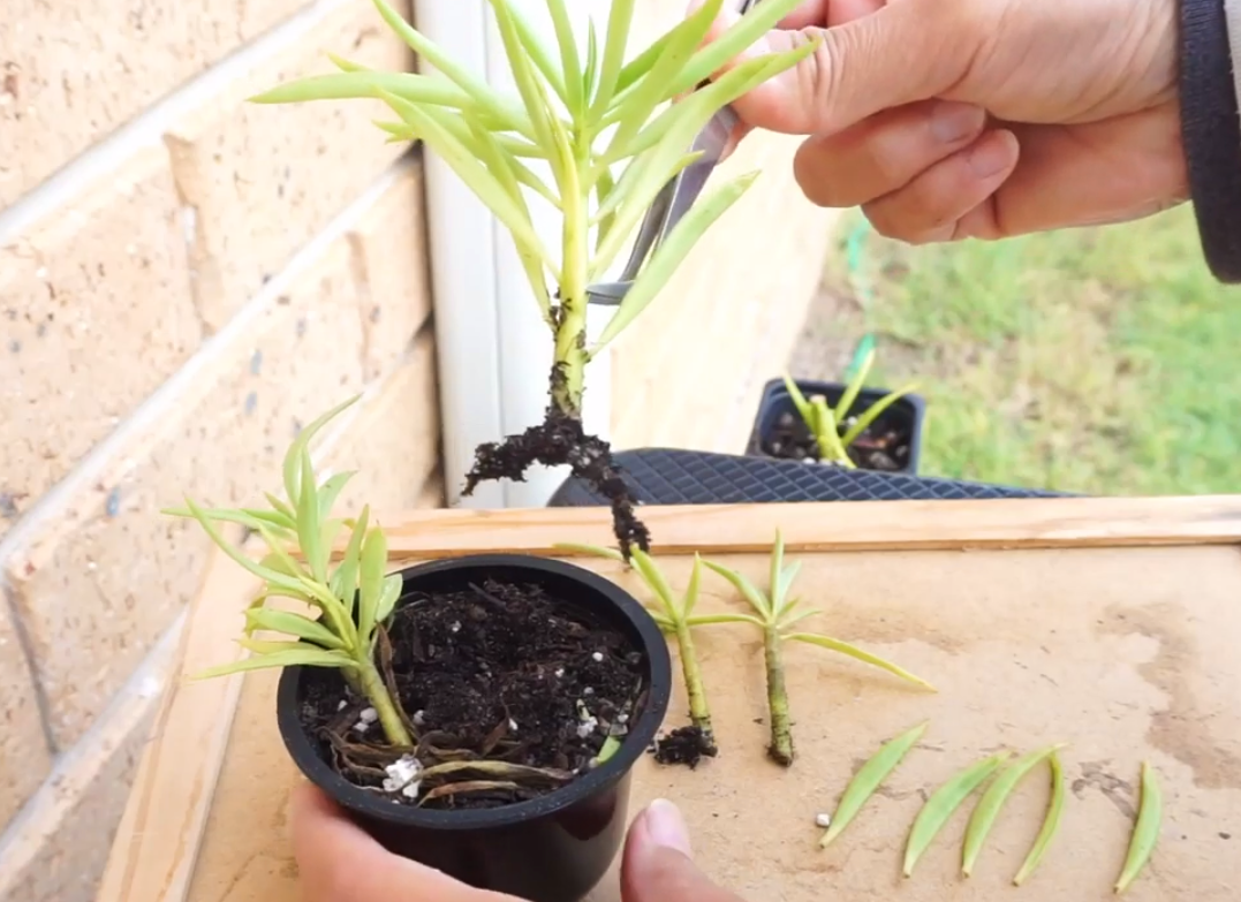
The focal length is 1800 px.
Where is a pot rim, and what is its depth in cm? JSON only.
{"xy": [529, 806], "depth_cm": 44.1}
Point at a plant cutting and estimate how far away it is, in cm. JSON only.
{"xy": [780, 631], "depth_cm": 56.3}
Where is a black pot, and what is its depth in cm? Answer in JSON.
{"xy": [833, 393], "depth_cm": 99.4}
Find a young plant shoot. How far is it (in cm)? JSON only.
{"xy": [315, 581], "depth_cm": 46.4}
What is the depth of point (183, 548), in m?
0.615
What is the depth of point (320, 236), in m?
0.670
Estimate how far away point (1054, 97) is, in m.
0.622
